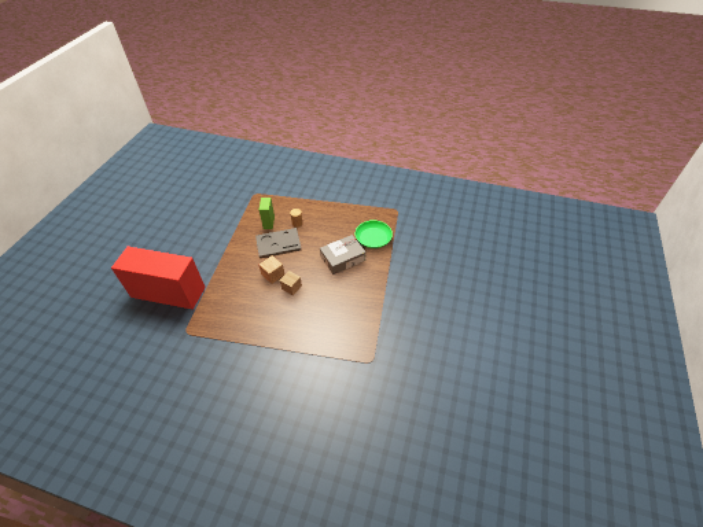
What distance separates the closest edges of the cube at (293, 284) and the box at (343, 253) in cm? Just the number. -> 6.6
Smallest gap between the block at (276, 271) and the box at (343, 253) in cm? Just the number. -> 8.4
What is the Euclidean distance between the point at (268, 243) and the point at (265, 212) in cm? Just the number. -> 6.7
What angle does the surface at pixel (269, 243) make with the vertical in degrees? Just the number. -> 87
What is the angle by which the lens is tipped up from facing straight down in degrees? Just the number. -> 41
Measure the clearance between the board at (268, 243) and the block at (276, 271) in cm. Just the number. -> 2.8
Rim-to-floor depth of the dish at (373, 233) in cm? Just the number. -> 1.3
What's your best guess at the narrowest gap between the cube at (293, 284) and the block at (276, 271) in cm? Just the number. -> 1.8
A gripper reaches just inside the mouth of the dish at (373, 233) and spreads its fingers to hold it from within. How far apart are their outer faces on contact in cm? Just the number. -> 7.7
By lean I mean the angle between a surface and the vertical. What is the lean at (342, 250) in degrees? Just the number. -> 90
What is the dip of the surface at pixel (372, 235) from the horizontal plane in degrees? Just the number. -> 1
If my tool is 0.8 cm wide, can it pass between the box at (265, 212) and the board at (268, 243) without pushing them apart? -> yep
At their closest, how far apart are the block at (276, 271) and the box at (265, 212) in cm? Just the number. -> 10.8
